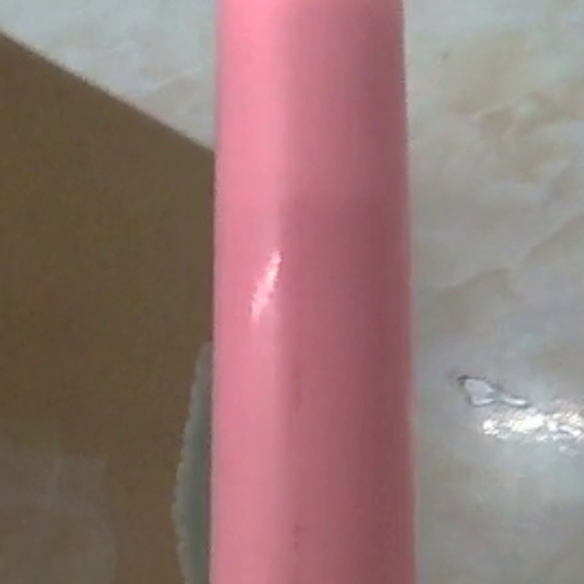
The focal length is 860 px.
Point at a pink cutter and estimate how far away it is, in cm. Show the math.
Pixel: (310, 325)
Opposite edges: (214, 345), (411, 347)
Span in the image = √((411 - 214)² + (347 - 345)²) = 197 px
Real span ≈ 1.2 cm
Depth = focal length · real span / span in the image = 860 · 1.2 / 197 = 5.2 cm
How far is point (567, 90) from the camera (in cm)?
20.8
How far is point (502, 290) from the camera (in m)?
0.21
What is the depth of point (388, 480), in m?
0.05
